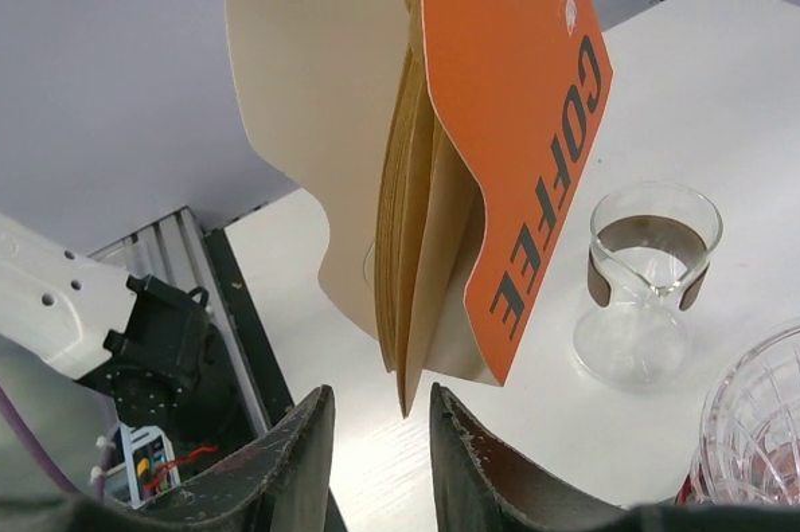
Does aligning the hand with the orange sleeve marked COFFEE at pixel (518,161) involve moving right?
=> yes
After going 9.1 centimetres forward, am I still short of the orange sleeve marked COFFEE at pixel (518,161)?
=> no
